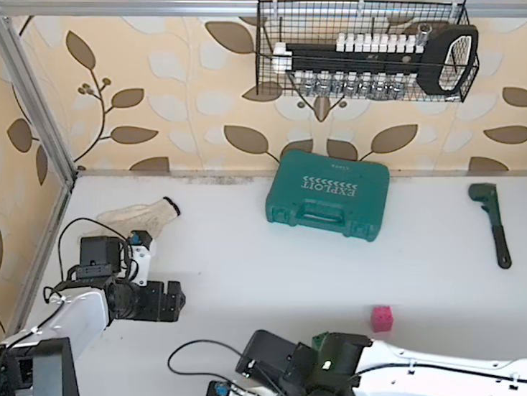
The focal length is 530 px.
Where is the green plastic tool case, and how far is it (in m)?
(333, 192), 1.129 m
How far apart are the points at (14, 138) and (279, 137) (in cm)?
54.2
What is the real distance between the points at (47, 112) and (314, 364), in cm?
86.6
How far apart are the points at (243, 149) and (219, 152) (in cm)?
5.8
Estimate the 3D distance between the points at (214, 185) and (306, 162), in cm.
21.9
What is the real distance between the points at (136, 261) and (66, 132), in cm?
49.0
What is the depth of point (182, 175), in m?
1.229
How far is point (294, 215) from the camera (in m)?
1.099
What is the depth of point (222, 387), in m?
0.680
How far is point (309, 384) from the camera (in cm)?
57.6
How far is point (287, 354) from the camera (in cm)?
62.5
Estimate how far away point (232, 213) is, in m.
1.145
